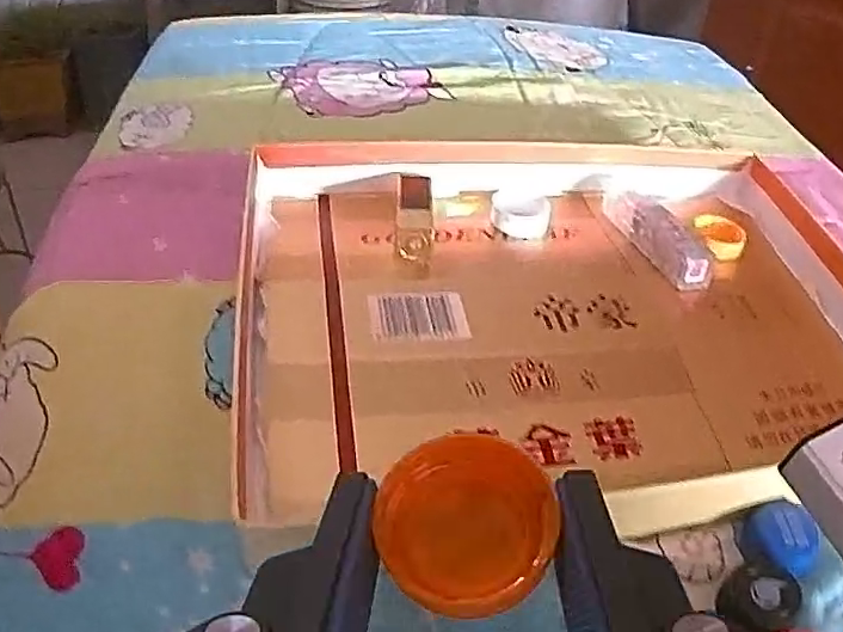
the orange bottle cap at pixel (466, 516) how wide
About 0.031 m.

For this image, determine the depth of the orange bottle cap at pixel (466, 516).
About 0.118 m.

